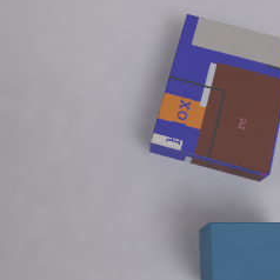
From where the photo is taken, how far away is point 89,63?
0.300 meters

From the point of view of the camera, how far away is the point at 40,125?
288 mm

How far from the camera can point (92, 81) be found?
29.6 cm

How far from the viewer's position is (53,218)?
0.272 metres

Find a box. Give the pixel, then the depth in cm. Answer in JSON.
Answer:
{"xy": [223, 99], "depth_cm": 26.7}

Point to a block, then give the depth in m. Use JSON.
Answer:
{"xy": [252, 256], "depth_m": 0.223}

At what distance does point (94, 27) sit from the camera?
1.009 feet

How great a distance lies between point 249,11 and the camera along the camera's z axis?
0.311m
